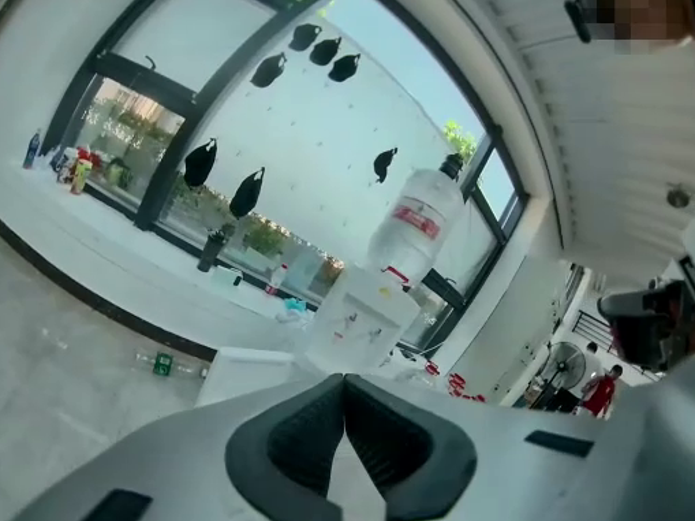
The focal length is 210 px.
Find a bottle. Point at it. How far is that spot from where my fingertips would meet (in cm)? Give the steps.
Where the fingertips would meet: at (353, 372), depth ≈ 11.0 cm
Bottle: at (406, 244), depth ≈ 72.4 cm
Ahead = object depth − fingertip depth = 72.4 − 11.0 = 61.4 cm
Right of the fingertips ≈ 23.7 cm
Down from the fingertips ≈ -17.5 cm
Total distance = √(ahead² + right² + down²) = √(61.4² + 23.7² + (-17.5)²) = 68.1 cm
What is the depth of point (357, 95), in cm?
100.9
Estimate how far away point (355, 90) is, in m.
0.995
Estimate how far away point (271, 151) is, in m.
0.996
